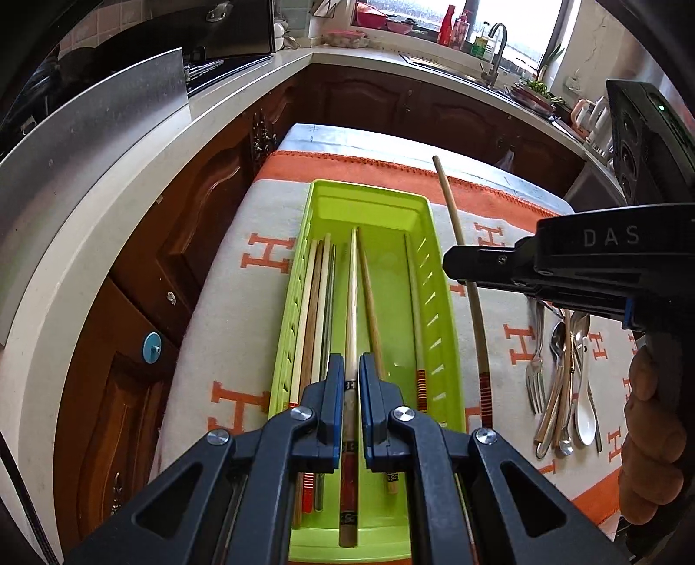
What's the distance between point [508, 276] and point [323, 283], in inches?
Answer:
approx. 6.1 in
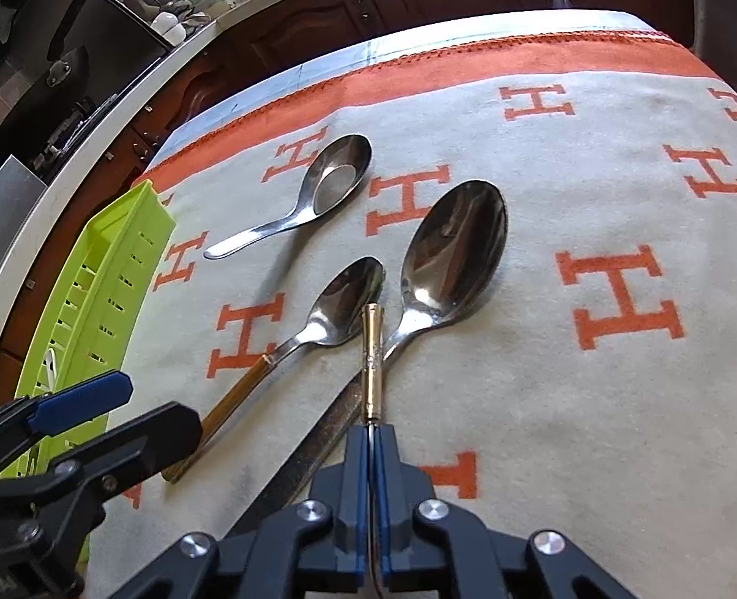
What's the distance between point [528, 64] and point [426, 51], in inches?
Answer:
approx. 4.2 in
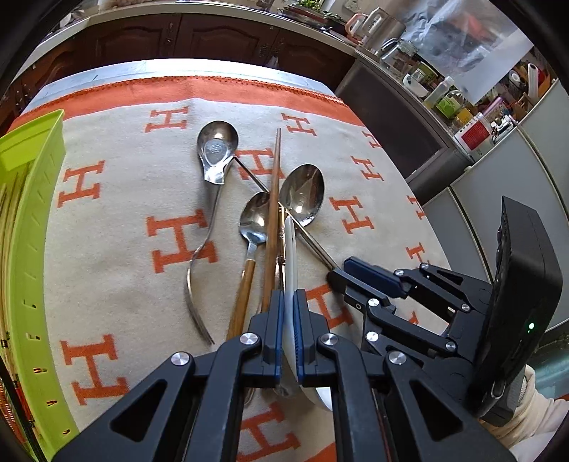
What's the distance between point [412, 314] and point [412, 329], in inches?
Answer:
approx. 4.7 in
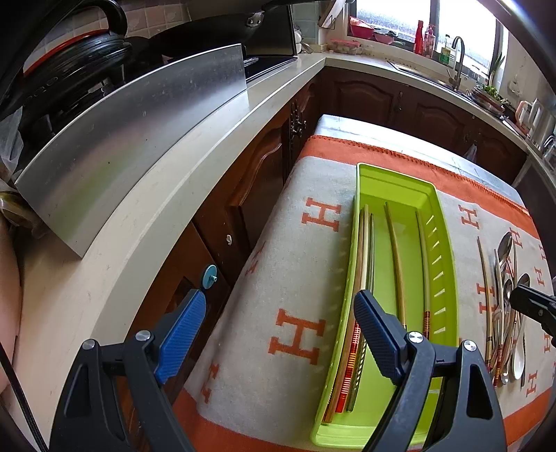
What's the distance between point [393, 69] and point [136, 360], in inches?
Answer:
approx. 40.5 in
